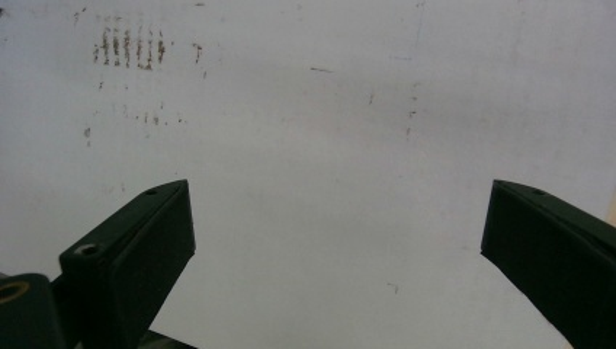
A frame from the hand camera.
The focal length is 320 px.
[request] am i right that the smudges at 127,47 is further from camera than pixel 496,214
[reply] yes
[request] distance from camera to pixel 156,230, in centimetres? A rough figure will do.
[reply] around 7 centimetres
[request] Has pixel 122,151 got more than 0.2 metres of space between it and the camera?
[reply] yes
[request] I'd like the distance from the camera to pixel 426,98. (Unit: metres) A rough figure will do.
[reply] around 0.20 metres
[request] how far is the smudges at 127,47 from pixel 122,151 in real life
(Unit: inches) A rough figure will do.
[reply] around 3 inches
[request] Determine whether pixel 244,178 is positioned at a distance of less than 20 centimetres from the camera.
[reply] no
